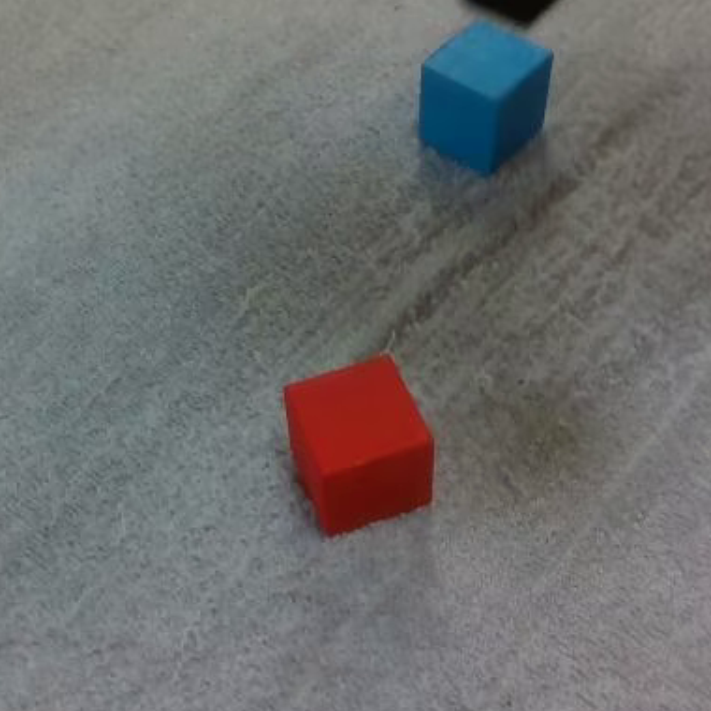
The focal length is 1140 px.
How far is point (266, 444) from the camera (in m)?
0.390
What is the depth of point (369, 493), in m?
0.357
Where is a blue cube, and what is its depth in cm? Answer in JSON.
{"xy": [485, 94], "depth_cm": 43.5}
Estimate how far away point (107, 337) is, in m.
0.422
